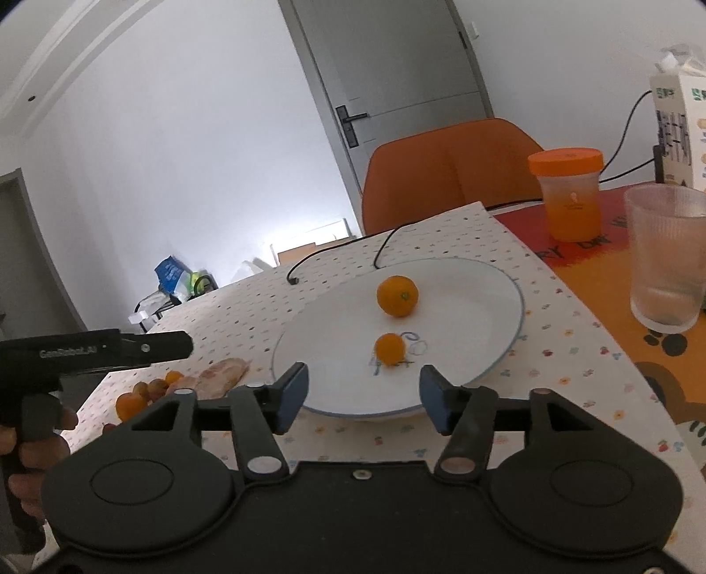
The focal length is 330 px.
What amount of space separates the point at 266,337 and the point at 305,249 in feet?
4.801

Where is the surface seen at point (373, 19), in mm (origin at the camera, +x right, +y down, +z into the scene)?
(54, -1409, 1262)

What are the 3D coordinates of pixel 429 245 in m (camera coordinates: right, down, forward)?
(0.096, -0.068, 0.462)

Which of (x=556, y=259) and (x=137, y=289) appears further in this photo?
(x=137, y=289)

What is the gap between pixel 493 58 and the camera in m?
1.137

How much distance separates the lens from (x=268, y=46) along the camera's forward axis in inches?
52.75

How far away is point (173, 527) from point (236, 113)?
1.912 metres

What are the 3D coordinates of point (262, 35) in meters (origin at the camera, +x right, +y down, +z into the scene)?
(-0.541, -1.380, 1.310)

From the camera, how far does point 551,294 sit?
263 mm

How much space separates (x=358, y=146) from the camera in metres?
1.584

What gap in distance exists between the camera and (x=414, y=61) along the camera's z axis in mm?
1362

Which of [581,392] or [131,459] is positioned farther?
[581,392]

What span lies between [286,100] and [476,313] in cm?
166.9

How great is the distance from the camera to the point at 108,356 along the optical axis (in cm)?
14.2

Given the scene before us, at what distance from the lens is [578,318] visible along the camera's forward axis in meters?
0.223

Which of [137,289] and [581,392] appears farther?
[137,289]

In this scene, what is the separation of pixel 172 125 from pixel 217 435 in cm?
197.2

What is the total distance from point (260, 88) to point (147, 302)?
1482mm

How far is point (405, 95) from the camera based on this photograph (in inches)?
57.07

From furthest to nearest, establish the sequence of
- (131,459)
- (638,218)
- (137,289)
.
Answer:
(137,289) > (638,218) > (131,459)

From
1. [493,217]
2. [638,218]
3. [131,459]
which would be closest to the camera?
[131,459]

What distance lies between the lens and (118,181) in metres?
1.661

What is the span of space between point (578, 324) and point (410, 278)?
17.1 cm
